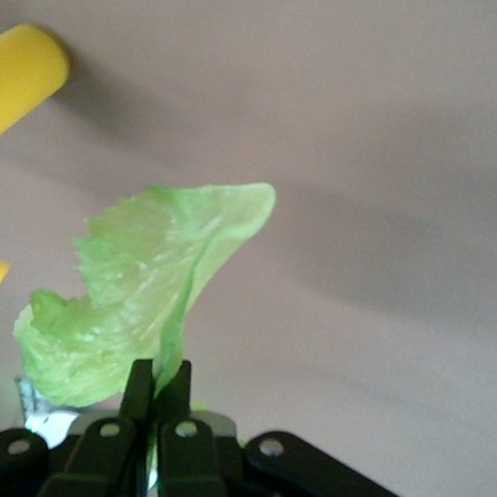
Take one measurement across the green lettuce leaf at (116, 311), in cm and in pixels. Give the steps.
Physical size: about 8.8 cm
Endpoints: (62, 404), (189, 188)
Size in the image = sqrt((189 - 62)^2 + (404 - 188)^2) = 251 px
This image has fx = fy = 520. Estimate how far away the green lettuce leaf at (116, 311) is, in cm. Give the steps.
Depth = focal length * physical size / size in the image = 520 * 8.8 / 251 = 18.2 cm
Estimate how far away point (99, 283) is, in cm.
18.3
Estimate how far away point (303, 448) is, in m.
0.110
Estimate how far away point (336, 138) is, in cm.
29.4
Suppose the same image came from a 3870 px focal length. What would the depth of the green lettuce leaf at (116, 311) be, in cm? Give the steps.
Depth = focal length * physical size / size in the image = 3870 * 8.8 / 251 = 135.7 cm
